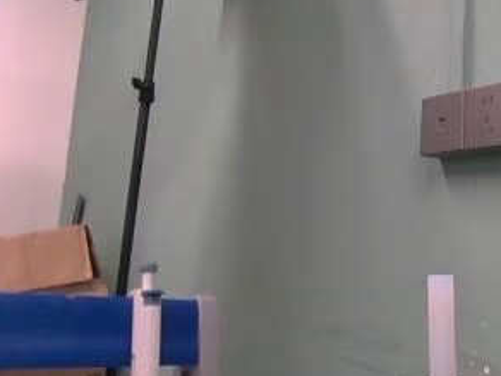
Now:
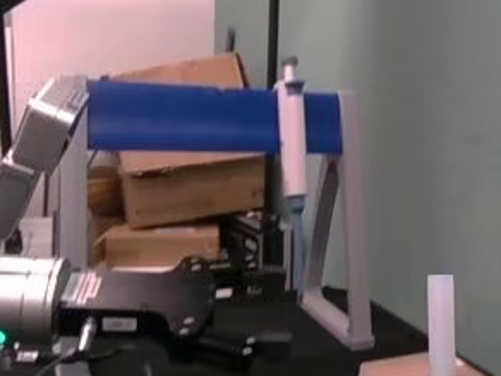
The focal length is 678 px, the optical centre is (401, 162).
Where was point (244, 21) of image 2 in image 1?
[97, 190]
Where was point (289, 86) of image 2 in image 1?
[146, 296]
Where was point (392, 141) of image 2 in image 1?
[247, 330]
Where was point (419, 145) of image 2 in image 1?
[276, 336]
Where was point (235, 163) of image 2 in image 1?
hidden
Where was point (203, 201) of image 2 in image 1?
out of view
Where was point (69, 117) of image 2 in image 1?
out of view
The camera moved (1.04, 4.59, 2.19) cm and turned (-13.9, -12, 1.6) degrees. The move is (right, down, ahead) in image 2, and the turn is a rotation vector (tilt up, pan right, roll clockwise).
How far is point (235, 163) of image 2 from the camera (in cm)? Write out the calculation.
Same point in image 1: hidden, so can't triangulate
Depth by eye ≈ 193.6 cm
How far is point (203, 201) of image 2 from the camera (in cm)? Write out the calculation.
Same point in image 1: out of view, so can't triangulate
Depth by eye ≈ 191.6 cm
